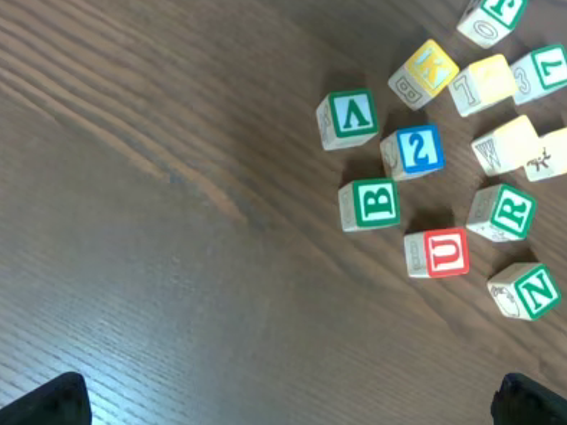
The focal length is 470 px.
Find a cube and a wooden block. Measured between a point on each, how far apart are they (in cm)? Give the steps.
Cube: at (347, 114), depth ≈ 29.9 cm
Wooden block: at (369, 205), depth ≈ 29.8 cm
Difference in the image plane ≈ 6.0 cm
Depth difference = 29.9 − 29.8 = 0.1 cm
Straight-line distance = √(difference in the image plane² + depth difference²) = √(6.0² + 0.1²) = 6.0 cm
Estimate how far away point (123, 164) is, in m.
0.300
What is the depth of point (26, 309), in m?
0.283
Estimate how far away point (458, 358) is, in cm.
33.4
